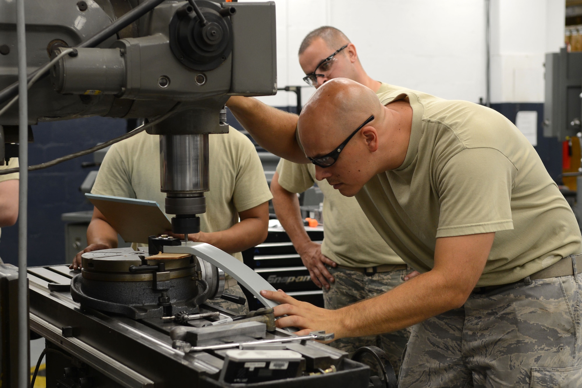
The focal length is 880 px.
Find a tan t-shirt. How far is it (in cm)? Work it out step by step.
Location: (341, 219)
Endpoints: (284, 159), (373, 264)
Span in the image = sqrt((373 - 284)**2 + (264 - 159)**2) = 138 px
True span ~ 43.4 cm
Distance from the camera = focal length * true span / span in the image = 880 * 43.4 / 138 = 276.8 cm
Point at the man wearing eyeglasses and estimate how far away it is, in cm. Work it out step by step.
Location: (342, 217)
Endpoints: (308, 35), (396, 371)
Span in the image = sqrt((396 - 308)**2 + (371 - 35)**2) = 347 px
True span ~ 112.2 cm
Distance from the camera = focal length * true span / span in the image = 880 * 112.2 / 347 = 284.5 cm
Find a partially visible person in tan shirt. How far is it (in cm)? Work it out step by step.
Location: (221, 197)
Endpoints: (95, 182), (266, 203)
Span in the image = sqrt((266 - 95)**2 + (203 - 182)**2) = 172 px
True span ~ 49.6 cm
Distance from the camera = focal length * true span / span in the image = 880 * 49.6 / 172 = 253.8 cm
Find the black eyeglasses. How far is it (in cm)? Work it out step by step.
Location: (337, 150)
Endpoints: (318, 165), (373, 118)
Span in the image = sqrt((373 - 318)**2 + (165 - 118)**2) = 72 px
True span ~ 15.9 cm
Distance from the camera = focal length * true span / span in the image = 880 * 15.9 / 72 = 194.3 cm
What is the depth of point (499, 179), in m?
1.834
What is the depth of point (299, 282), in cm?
327.2
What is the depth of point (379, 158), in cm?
194.7
